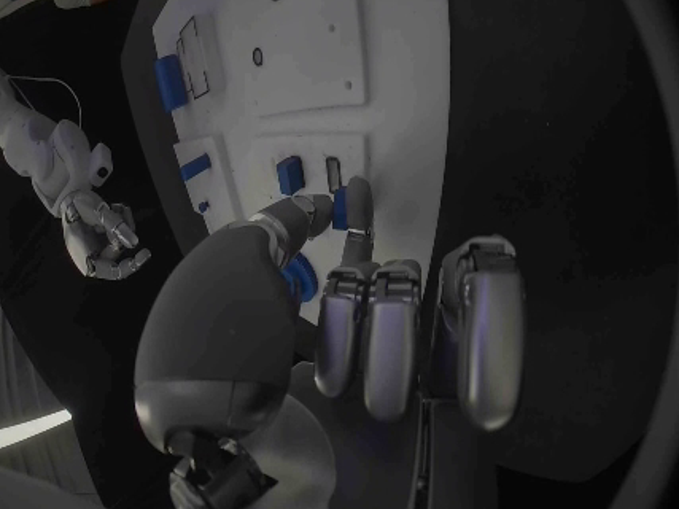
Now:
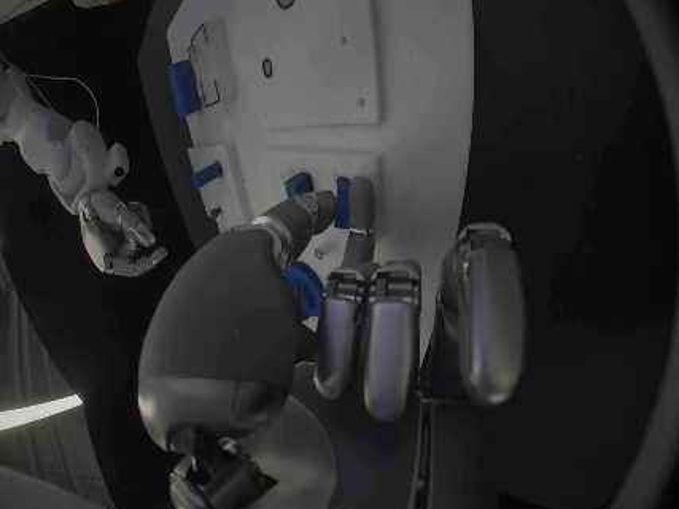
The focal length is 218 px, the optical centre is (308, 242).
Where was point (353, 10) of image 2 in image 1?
[341, 1]
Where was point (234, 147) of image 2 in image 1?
[222, 137]
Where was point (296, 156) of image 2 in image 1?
[286, 140]
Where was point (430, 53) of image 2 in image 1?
[411, 39]
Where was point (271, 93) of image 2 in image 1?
[261, 81]
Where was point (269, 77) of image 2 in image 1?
[259, 65]
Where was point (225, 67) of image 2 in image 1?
[214, 59]
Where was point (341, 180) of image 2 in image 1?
[330, 160]
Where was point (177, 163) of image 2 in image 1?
[161, 161]
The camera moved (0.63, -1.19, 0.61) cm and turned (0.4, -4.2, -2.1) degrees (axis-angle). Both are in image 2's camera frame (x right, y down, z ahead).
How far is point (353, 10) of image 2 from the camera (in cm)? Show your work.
Match in image 1: (341, 1)
Lens distortion: too large to triangulate
Depth by eye ≈ 9.0 cm
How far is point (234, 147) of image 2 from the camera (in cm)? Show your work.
Match in image 1: (222, 137)
Lens distortion: too large to triangulate
Depth by eye ≈ 24.5 cm
